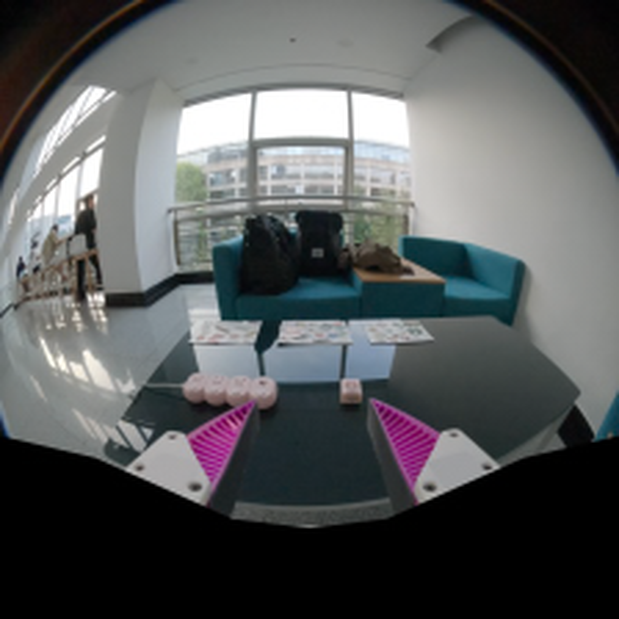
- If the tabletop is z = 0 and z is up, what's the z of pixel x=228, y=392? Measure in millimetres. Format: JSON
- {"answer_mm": 32}
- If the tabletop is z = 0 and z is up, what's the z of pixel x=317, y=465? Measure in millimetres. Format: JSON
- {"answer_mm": 0}
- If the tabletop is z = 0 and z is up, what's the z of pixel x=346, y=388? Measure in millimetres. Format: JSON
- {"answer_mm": 30}
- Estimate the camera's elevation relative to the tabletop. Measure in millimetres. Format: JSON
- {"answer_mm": 341}
